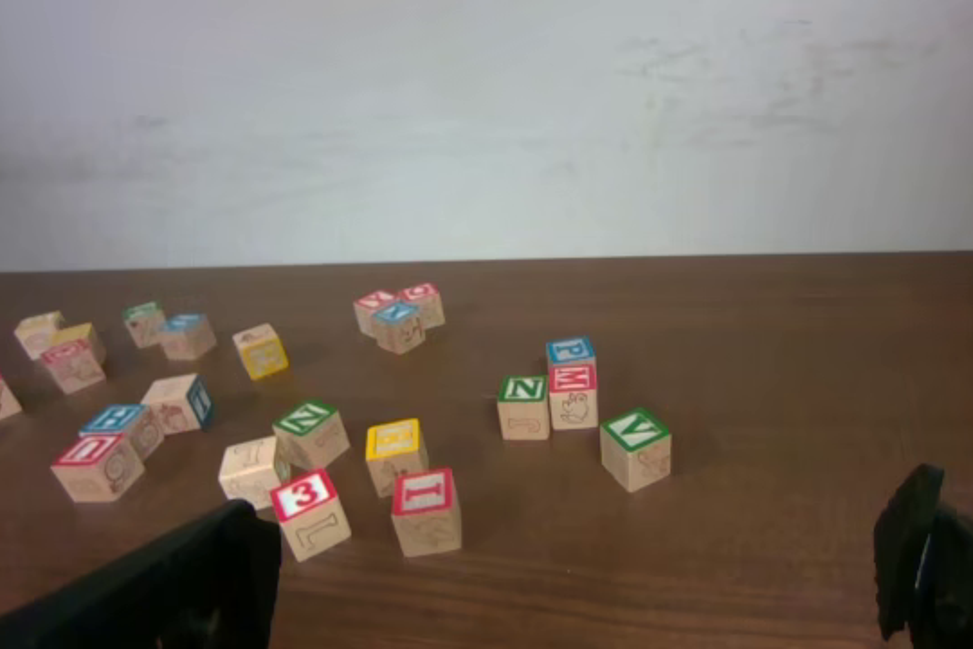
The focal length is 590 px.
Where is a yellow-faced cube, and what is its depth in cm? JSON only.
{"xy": [258, 341], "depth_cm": 46.7}
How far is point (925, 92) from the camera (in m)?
0.51
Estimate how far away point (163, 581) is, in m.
0.07
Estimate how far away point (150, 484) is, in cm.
37.5
